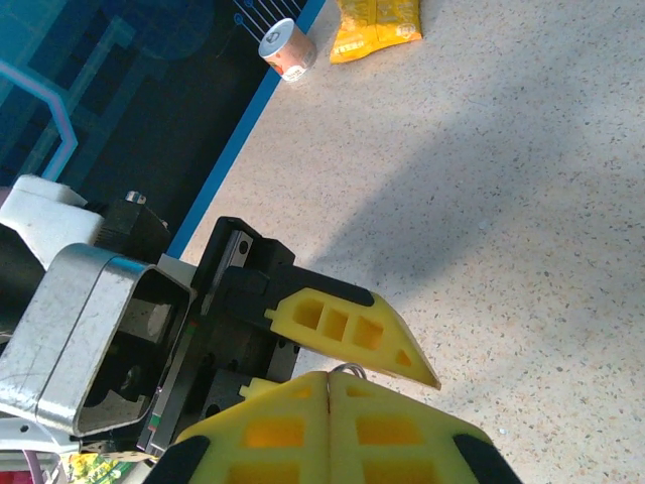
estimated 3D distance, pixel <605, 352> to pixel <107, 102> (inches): 27.0
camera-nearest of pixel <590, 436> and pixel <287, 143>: pixel <590, 436>
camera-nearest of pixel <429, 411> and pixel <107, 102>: pixel <429, 411>
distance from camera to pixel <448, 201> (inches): 15.6
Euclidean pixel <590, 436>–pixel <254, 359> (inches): 9.5
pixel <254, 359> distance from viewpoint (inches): 6.7
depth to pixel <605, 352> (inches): 10.8
